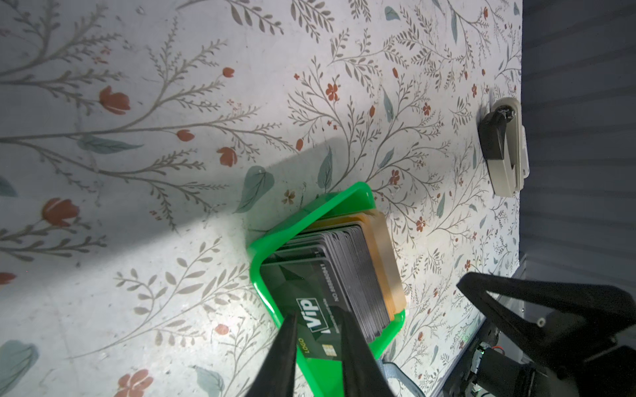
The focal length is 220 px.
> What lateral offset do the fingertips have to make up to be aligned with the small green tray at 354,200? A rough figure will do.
Roughly 3 centimetres to the right for the small green tray at 354,200.
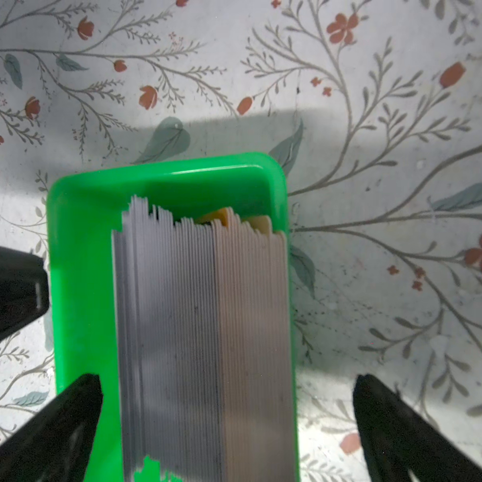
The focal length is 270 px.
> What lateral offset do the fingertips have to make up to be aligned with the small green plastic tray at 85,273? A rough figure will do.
Roughly 6 centimetres to the left for the small green plastic tray at 85,273.
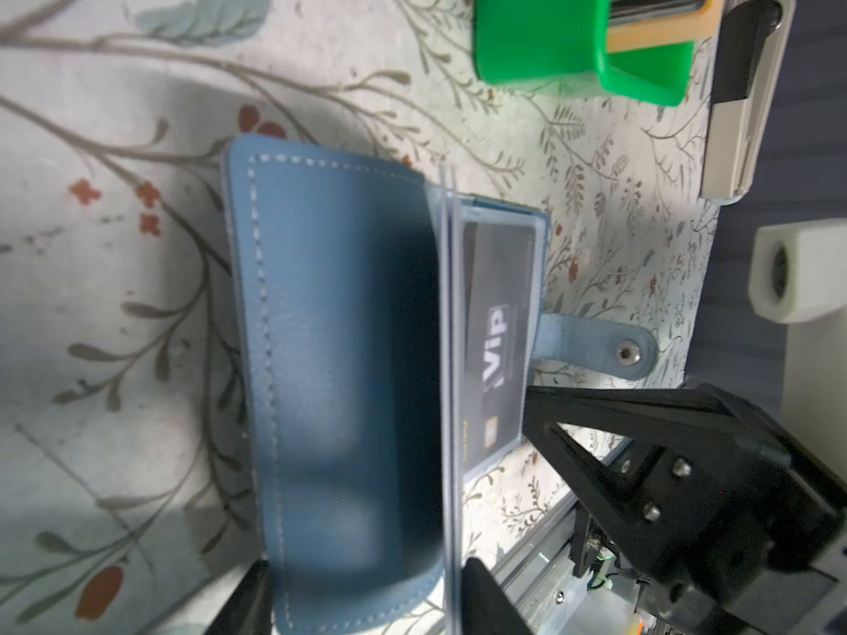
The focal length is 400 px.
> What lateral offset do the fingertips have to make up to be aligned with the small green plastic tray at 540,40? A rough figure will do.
Roughly 5 centimetres to the right for the small green plastic tray at 540,40.
